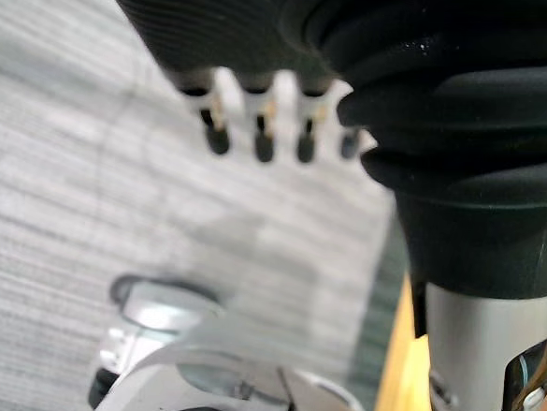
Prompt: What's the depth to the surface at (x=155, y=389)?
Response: It's about 14.6 centimeters away.

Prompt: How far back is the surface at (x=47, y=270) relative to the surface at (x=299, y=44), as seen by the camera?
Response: by 39.9 centimeters

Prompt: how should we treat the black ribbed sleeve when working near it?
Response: Avoid pinching or snagging its folds

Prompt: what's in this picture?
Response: A close-up of a black ribbed sleeve on a silver cylinder beside a black part with a row of metal-and-black prongs, with blurry silver and white hardware below and a streaky grey floor behind.

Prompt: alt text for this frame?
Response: Blurry wrist-cam view of robot hardware over grey flooring

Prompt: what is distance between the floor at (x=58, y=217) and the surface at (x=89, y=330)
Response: Somewhere around 20.2 centimeters.

